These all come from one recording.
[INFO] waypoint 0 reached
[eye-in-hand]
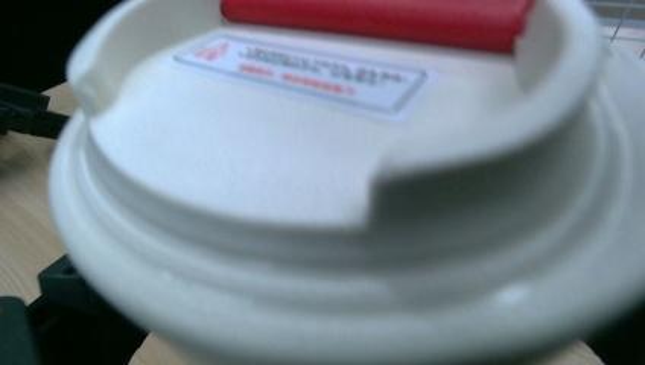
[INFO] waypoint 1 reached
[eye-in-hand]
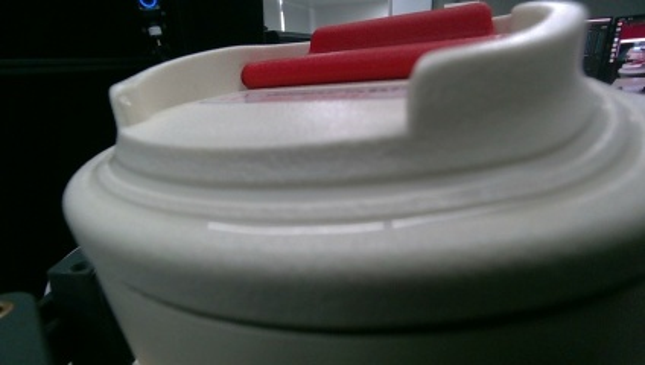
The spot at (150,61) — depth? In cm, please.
122.6 centimetres
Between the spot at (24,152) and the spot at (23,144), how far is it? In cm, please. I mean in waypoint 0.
2.0 centimetres
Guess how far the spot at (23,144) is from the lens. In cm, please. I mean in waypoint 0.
40.0 centimetres
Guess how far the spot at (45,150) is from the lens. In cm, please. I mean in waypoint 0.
38.8 centimetres
